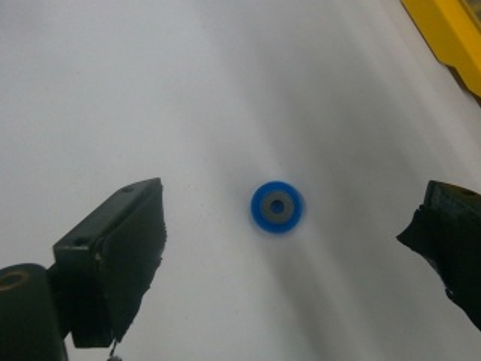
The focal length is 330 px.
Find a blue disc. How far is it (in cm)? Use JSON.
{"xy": [277, 200], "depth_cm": 18.6}
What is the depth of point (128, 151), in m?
0.19
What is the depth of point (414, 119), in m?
0.20
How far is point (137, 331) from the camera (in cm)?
17.8
